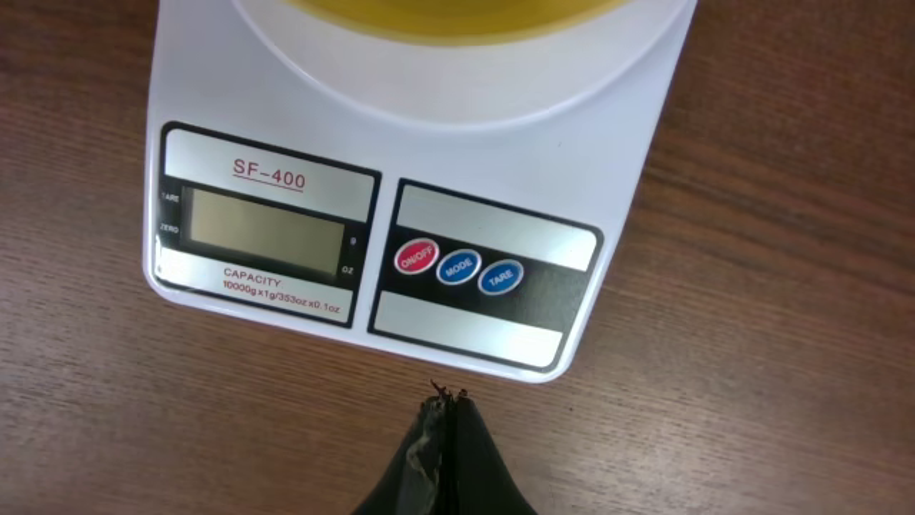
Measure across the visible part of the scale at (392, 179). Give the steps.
Physical size ≈ 15.6 cm
Edge pixels: (146, 190), (634, 190)
Size in pixels = 634 − 146 = 488 px
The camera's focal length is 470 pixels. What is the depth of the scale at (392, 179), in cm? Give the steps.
Distance from the camera = focal length × physical size / size in pixels = 470 × 15.6 / 488 = 15.0 cm
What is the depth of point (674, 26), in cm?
13.6
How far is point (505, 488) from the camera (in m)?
0.060
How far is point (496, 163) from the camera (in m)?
0.144
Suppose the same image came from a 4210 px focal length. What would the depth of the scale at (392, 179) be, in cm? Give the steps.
Distance from the camera = focal length × physical size / size in pixels = 4210 × 15.6 / 488 = 134.6 cm
